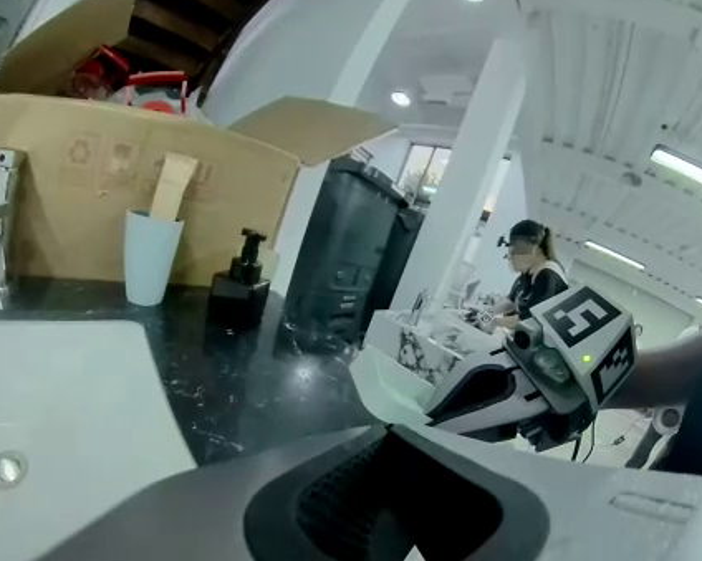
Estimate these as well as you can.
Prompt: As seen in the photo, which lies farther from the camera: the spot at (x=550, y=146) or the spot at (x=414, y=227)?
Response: the spot at (x=550, y=146)

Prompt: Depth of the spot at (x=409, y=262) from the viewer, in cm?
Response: approximately 140 cm

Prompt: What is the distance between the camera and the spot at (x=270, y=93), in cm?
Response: approximately 93 cm

